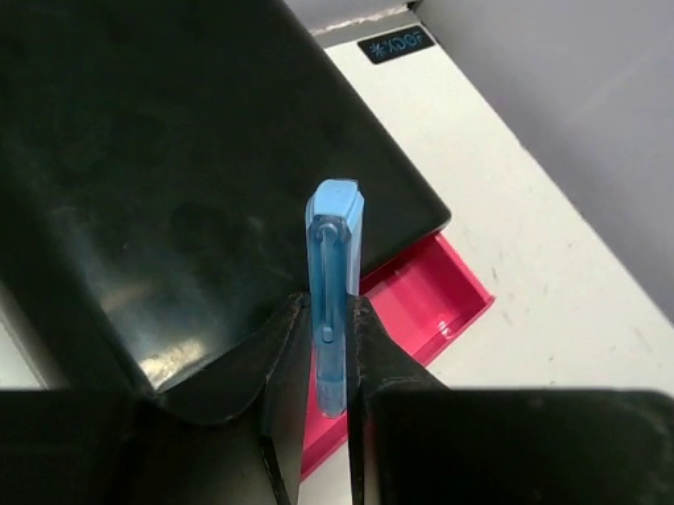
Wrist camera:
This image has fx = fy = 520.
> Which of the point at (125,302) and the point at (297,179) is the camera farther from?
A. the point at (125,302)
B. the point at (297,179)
B
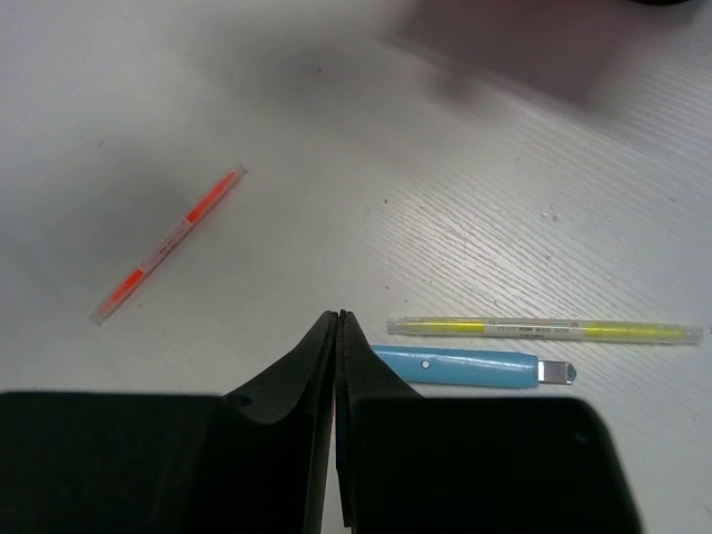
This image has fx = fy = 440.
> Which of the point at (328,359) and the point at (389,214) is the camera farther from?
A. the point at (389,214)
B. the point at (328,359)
A
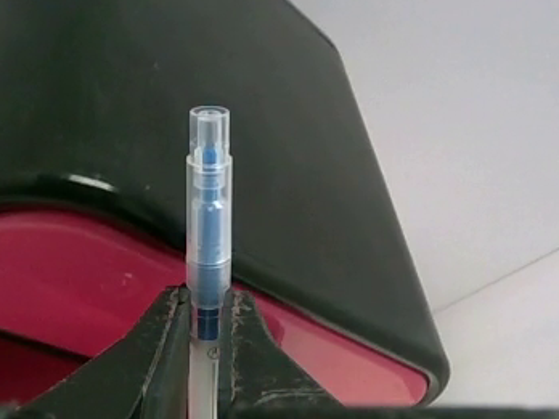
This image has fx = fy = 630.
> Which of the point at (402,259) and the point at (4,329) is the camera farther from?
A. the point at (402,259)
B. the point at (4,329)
A
